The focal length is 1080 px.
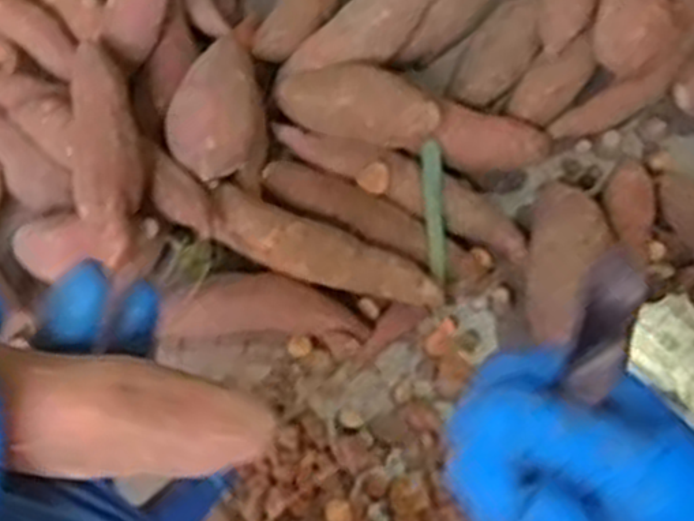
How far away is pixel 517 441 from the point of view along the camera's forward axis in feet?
1.111

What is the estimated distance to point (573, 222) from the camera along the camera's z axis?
578 millimetres

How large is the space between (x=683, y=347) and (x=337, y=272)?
0.610 feet

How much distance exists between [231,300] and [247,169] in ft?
0.243

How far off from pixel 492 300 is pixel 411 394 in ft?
0.226

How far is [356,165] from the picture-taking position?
0.607 metres

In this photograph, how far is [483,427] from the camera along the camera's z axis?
344 millimetres

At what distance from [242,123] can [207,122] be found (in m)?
0.019

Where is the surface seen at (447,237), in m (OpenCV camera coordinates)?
(0.053, -0.013, 0.601)

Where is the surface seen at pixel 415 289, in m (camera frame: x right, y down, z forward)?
(0.033, 0.014, 0.563)

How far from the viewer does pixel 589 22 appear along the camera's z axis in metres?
0.637

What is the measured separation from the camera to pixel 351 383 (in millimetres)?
581

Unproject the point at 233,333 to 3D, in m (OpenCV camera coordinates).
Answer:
(-0.060, 0.038, 0.577)

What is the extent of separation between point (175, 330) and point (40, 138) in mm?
131

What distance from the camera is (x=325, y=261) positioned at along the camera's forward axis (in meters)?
0.568

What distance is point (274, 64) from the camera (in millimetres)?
624

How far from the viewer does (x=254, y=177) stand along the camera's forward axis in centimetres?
59.5

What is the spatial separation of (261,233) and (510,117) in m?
0.158
